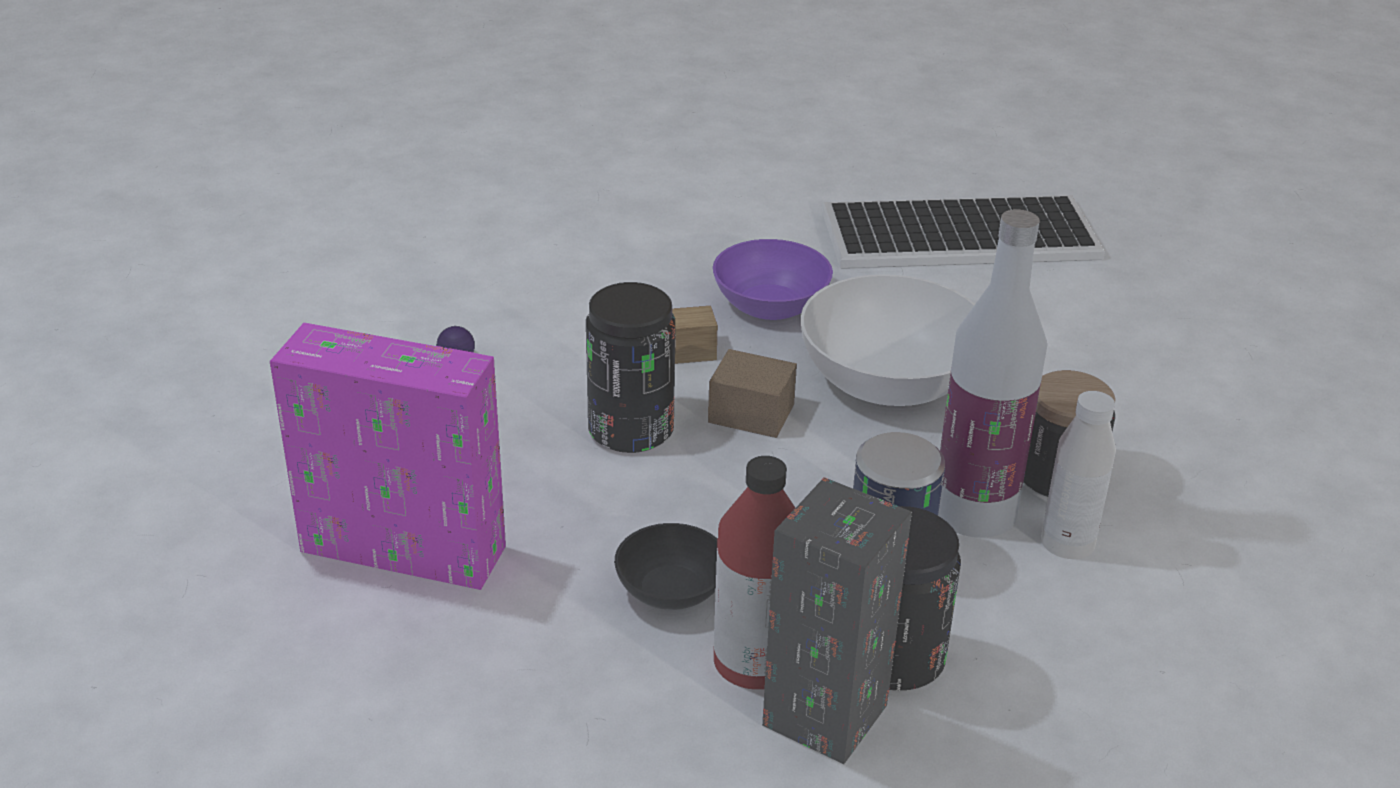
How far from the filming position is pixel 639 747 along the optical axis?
48.26 inches

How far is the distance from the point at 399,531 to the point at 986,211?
0.85 m

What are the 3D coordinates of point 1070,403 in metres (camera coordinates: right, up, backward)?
(0.328, -0.008, -1.435)

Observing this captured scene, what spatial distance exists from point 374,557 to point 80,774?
0.29 m

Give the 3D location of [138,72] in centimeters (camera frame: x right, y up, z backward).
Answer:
(-75.3, 43.1, -217.1)

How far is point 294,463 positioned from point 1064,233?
934 millimetres

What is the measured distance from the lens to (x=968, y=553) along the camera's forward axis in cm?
141.5

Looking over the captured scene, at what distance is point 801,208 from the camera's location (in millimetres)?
1908

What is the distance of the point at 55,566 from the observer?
1375 millimetres

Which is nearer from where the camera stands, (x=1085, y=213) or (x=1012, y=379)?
(x=1012, y=379)

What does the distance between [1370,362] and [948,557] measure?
697mm

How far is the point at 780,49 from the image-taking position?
2278 mm

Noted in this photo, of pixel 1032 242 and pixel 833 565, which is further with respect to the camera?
pixel 1032 242

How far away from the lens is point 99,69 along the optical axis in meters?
2.18

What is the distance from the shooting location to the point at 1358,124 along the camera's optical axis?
2.12m

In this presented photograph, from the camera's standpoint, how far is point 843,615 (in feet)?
3.73

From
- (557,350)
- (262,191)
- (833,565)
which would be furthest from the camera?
(262,191)

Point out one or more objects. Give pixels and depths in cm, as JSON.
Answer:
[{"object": "bowl", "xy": [668, 565], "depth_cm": 138.7}, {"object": "bottle", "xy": [748, 573], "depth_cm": 120.8}]
